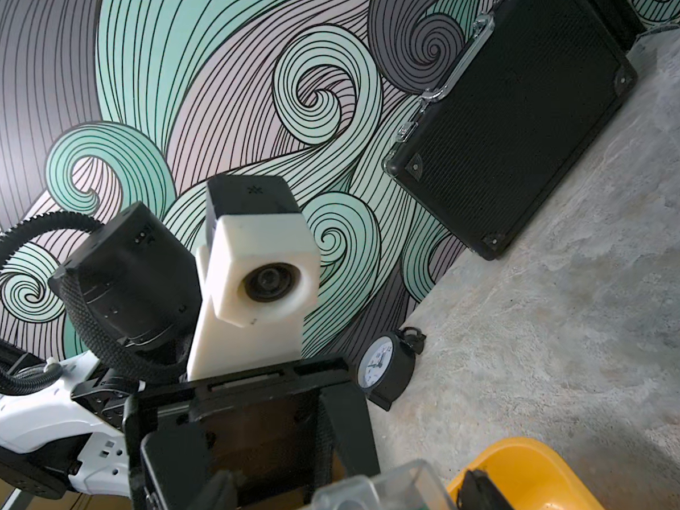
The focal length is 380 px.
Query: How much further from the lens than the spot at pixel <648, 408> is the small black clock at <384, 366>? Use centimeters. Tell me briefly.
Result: 26.8 cm more distance.
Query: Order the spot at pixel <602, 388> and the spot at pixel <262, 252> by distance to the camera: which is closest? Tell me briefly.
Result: Should be the spot at pixel <262, 252>.
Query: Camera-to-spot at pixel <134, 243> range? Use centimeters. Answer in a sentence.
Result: It's about 18.9 cm away.
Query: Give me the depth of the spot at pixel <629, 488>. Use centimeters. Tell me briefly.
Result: About 28.5 cm from the camera.
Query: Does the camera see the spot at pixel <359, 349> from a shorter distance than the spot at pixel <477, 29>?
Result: no
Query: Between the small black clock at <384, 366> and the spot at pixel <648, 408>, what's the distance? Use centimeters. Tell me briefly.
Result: 32.8 cm
